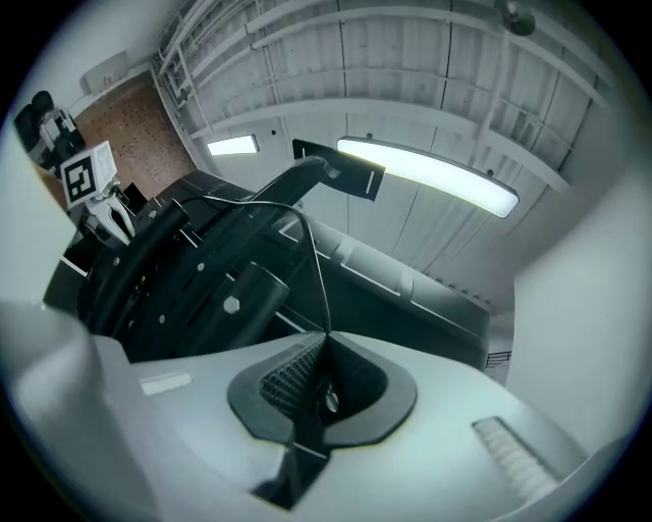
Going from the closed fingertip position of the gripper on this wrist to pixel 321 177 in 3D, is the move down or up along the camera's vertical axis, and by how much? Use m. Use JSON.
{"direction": "up", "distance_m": 0.200}

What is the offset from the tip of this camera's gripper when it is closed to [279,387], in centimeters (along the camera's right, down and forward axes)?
(-1.5, 0.6, -5.1)

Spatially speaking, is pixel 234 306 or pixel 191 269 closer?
pixel 234 306

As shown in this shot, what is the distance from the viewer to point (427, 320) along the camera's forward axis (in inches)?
9.74

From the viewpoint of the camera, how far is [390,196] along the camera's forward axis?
4.681 ft

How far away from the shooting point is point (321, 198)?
76.07 inches

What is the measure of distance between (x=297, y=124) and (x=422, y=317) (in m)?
1.825

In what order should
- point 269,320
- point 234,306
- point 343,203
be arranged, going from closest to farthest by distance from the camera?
point 234,306, point 269,320, point 343,203

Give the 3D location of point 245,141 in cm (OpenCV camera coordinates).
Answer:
(-87.4, -121.9, 125.0)

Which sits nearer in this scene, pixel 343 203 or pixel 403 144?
pixel 403 144

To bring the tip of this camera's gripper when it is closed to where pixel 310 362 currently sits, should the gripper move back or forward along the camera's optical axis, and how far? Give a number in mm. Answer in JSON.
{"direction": "back", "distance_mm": 28}

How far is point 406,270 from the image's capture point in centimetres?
32.6

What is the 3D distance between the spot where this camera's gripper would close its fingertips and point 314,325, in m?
0.069

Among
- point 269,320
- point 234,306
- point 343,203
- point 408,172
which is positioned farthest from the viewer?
point 343,203

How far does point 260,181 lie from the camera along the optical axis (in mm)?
2276

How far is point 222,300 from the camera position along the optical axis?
11.1 cm

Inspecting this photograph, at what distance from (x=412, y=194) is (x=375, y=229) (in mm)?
689

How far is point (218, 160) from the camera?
7.605ft

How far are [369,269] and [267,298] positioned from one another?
0.744 feet

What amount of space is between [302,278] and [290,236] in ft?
0.355

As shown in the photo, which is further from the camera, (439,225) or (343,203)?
(343,203)

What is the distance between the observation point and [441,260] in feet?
5.479

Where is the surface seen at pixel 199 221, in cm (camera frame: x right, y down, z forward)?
(-33.1, -9.3, 31.7)

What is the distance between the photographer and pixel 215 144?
147.9cm

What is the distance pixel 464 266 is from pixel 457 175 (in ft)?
4.653

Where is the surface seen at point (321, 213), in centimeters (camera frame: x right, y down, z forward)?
(-10.9, -64.9, 217.9)

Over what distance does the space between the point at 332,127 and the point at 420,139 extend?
0.754m
